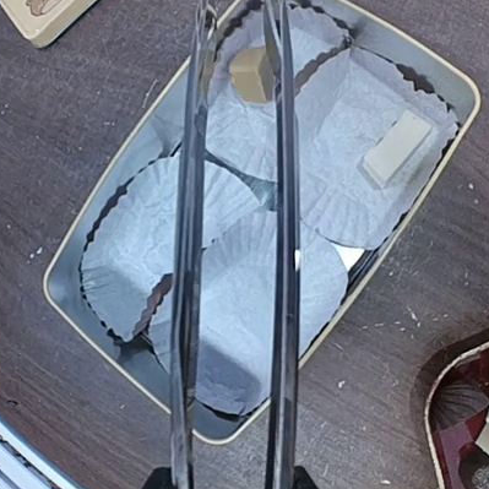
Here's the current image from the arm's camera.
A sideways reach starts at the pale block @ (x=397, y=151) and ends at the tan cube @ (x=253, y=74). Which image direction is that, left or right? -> left
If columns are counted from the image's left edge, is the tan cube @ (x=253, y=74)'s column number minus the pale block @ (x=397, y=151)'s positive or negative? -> negative
